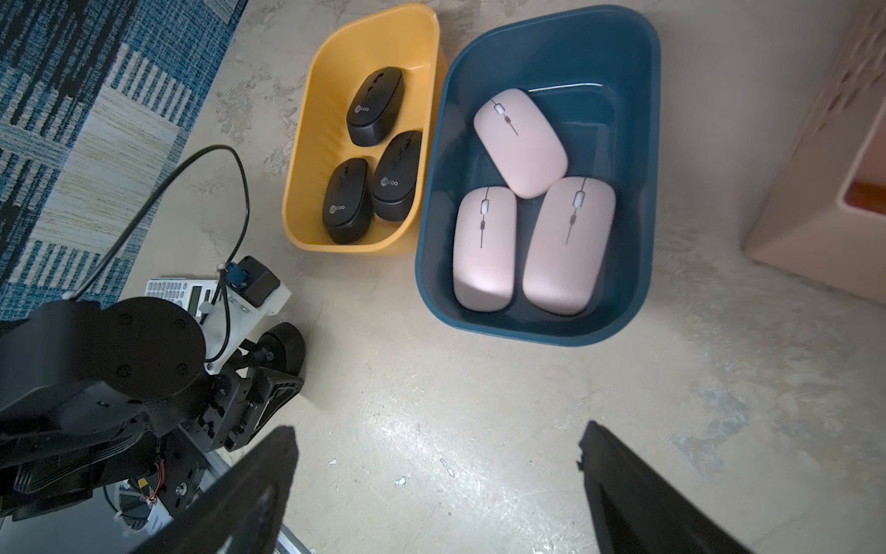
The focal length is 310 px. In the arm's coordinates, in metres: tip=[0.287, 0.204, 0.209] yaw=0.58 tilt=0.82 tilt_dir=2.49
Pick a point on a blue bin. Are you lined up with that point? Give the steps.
Blue bin: pixel (583, 58)
Going straight down, the gripper lands at: (512, 404)
Gap right in the picture: about 0.083 m
Gap up in the picture: about 0.274 m
Picture right, in the arm's axes = (cos(yaw), sin(yaw)) = (cos(0.58), sin(0.58)) = (0.836, 0.548)
Picture up, in the arm's axes = (-sin(yaw), cos(yaw)) = (-0.548, 0.836)
Move = gap right * picture right + gap up * picture up = 0.083 * (0.836, 0.548) + 0.274 * (-0.548, 0.836) = (-0.081, 0.275) m
New position = tip + move = (0.287, 0.204) + (-0.081, 0.275) = (0.206, 0.479) m
Length of the move = sqrt((-0.081)^2 + 0.275^2) = 0.287 m
Lined up (within 0.02 m)? 0.287 >= 0.02, so no
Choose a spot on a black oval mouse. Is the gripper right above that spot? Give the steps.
Black oval mouse: pixel (374, 110)
Going straight down, the gripper lands at: (512, 404)
Gap right in the picture: about -0.133 m
Gap up in the picture: about 0.290 m
Picture right, in the arm's axes = (cos(yaw), sin(yaw)) = (cos(0.58), sin(0.58)) = (0.836, 0.548)
Picture up, in the arm's axes = (-sin(yaw), cos(yaw)) = (-0.548, 0.836)
Move = gap right * picture right + gap up * picture up = -0.133 * (0.836, 0.548) + 0.290 * (-0.548, 0.836) = (-0.270, 0.170) m
New position = tip + move = (0.287, 0.204) + (-0.270, 0.170) = (0.017, 0.374) m
Length of the move = sqrt((-0.270)^2 + 0.170^2) = 0.319 m
Lined up (within 0.02 m)? 0.319 >= 0.02, so no
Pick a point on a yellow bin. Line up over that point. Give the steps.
Yellow bin: pixel (395, 37)
Going straight down, the gripper lands at: (512, 404)
Gap right in the picture: about -0.101 m
Gap up in the picture: about 0.359 m
Picture right, in the arm's axes = (cos(yaw), sin(yaw)) = (cos(0.58), sin(0.58)) = (0.836, 0.548)
Picture up, in the arm's axes = (-sin(yaw), cos(yaw)) = (-0.548, 0.836)
Move = gap right * picture right + gap up * picture up = -0.101 * (0.836, 0.548) + 0.359 * (-0.548, 0.836) = (-0.281, 0.245) m
New position = tip + move = (0.287, 0.204) + (-0.281, 0.245) = (0.006, 0.449) m
Length of the move = sqrt((-0.281)^2 + 0.245^2) = 0.373 m
Lined up before the move (within 0.02 m)? 0.373 >= 0.02, so no
